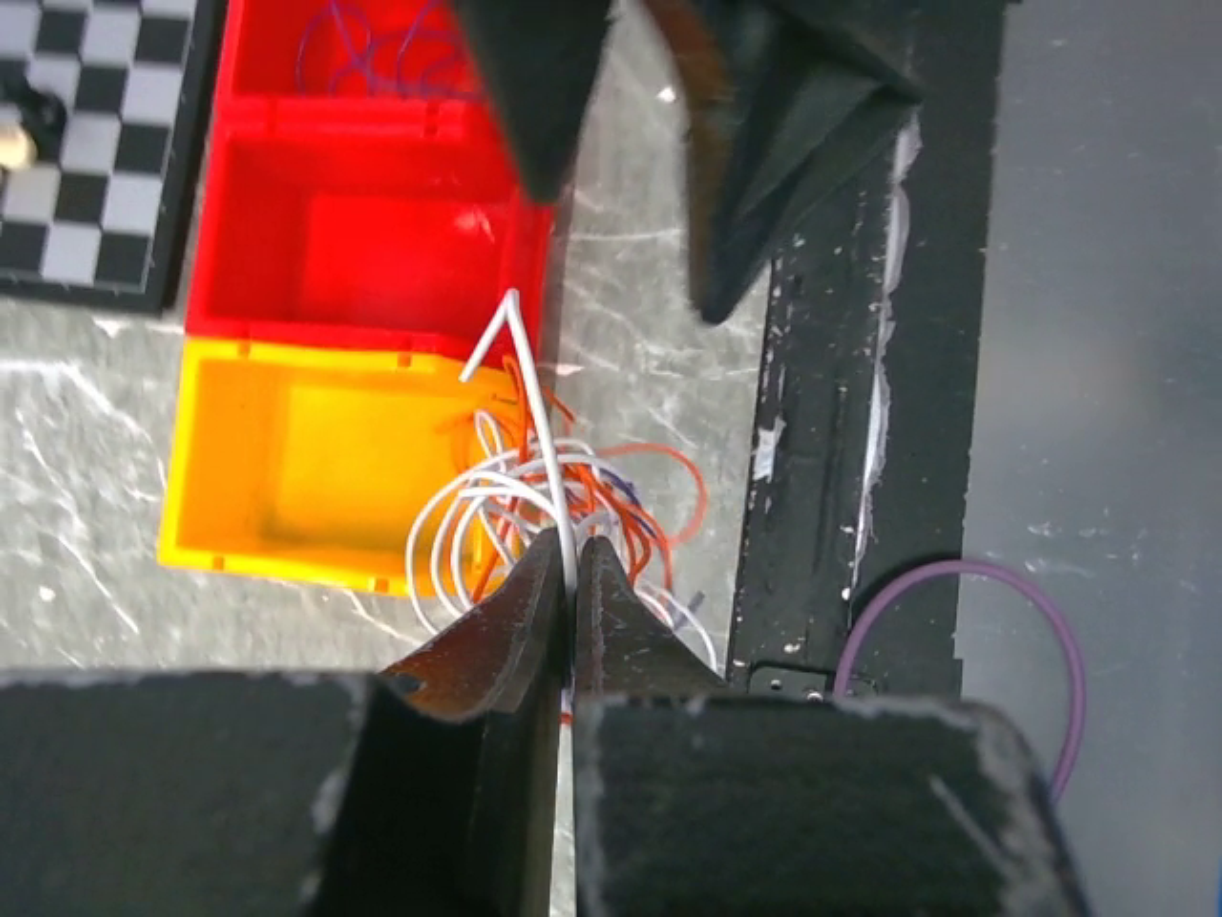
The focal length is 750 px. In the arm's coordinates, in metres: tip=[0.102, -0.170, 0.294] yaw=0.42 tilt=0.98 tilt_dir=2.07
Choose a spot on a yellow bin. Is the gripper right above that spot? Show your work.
Yellow bin: pixel (312, 453)
Going straight down, the gripper lands at: (657, 539)
Gap right in the picture ≈ -0.213 m
Gap up in the picture ≈ 0.049 m
Picture right, in the arm's axes = (cos(yaw), sin(yaw)) = (cos(0.42), sin(0.42)) = (0.913, 0.408)
Picture up, in the arm's axes = (-sin(yaw), cos(yaw)) = (-0.408, 0.913)
Move = gap right * picture right + gap up * picture up = -0.213 * (0.913, 0.408) + 0.049 * (-0.408, 0.913) = (-0.214, -0.042) m
New position = tip + move = (0.102, -0.170) + (-0.214, -0.042) = (-0.112, -0.212) m
Distance to move = sqrt((-0.214)^2 + (-0.042)^2) = 0.218 m
Lined up (within 0.02 m)? 0.218 >= 0.02, so no
